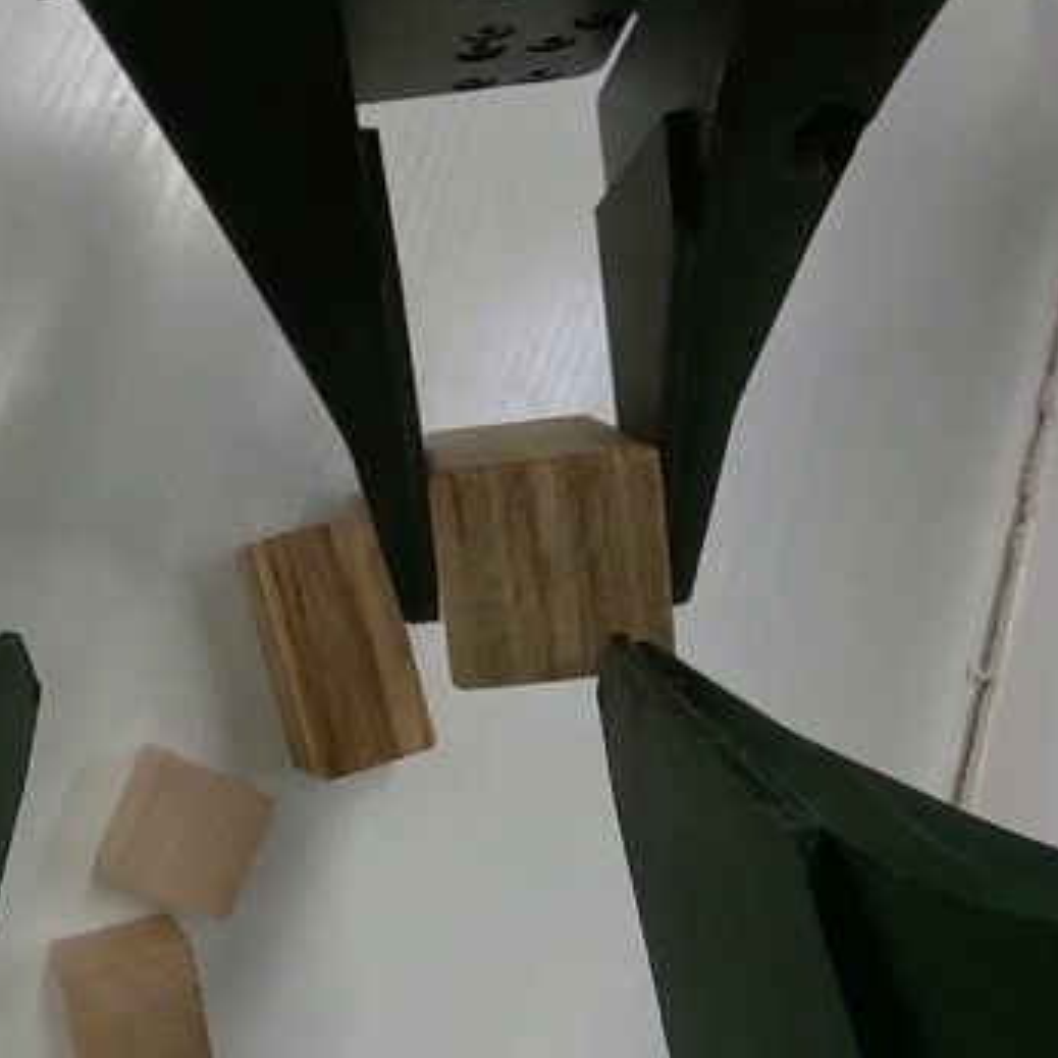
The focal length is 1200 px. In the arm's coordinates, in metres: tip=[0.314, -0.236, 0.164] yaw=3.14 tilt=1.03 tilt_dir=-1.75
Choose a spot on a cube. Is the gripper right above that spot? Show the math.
Cube: at (188, 827)
Where the gripper would land: (168, 682)
Gap right in the picture ≈ 0.002 m
Gap up in the picture ≈ -0.033 m
Picture right, in the arm's axes = (cos(yaw), sin(yaw)) = (cos(3.14), sin(3.14)) = (-1.000, 0.002)
Picture up, in the arm's axes = (-sin(yaw), cos(yaw)) = (-0.002, -1.000)
Move = gap right × picture right + gap up × picture up = 0.002 × (-1.000, 0.002) + (-0.033) × (-0.002, -1.000) = (-0.002, 0.033) m
Target = tip + move = (0.314, -0.236) + (-0.002, 0.033) = (0.312, -0.203) m
Distance to move = √((-0.002)² + 0.033²) = 0.033 m
Lined up (within 0.02 m)? 0.033 ≥ 0.02, so no
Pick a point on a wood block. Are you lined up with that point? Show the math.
Wood block: at (548, 509)
Where the gripper would land: (168, 682)
Gap right in the picture ≈ 0.030 m
Gap up in the picture ≈ 0.020 m
Picture right, in the arm's axes = (cos(yaw), sin(yaw)) = (cos(3.14), sin(3.14)) = (-1.000, 0.002)
Picture up, in the arm's axes = (-sin(yaw), cos(yaw)) = (-0.002, -1.000)
Move = gap right × picture right + gap up × picture up = 0.030 × (-1.000, 0.002) + 0.020 × (-0.002, -1.000) = (-0.030, -0.020) m
Target = tip + move = (0.314, -0.236) + (-0.030, -0.020) = (0.284, -0.256) m
Distance to move = √((-0.030)² + (-0.020)²) = 0.036 m
Lined up (within 0.02 m)? 0.036 ≥ 0.02, so no
